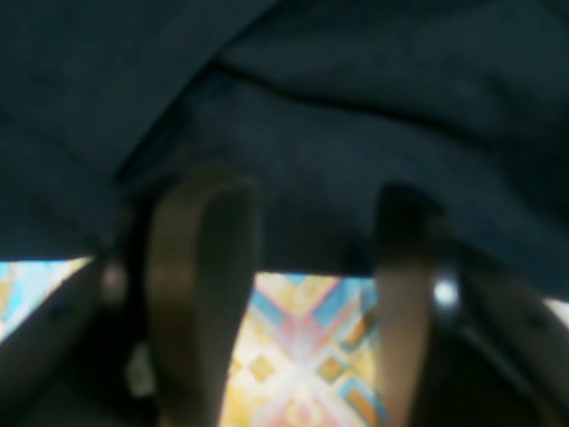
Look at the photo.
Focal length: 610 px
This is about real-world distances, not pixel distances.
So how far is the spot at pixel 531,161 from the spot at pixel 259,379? Somewhere around 0.110 m.
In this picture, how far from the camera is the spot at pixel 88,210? 0.219 m, roughly.
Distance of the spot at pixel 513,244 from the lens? Depth: 0.180 m.
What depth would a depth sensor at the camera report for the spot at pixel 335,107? Close to 0.196 m.
